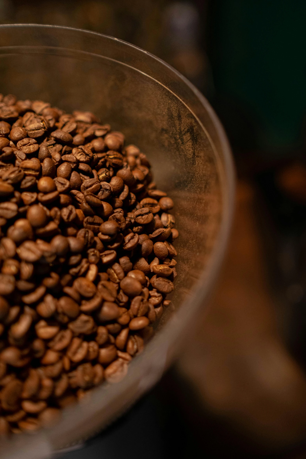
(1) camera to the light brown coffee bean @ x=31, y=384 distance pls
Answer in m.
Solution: Roughly 0.137 m.
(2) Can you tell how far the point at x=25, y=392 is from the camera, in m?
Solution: Roughly 0.138 m.
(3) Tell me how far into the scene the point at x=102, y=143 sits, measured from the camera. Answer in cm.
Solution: Roughly 18.0 cm.
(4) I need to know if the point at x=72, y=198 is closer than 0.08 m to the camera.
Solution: No.
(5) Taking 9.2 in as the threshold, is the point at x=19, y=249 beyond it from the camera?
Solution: No.
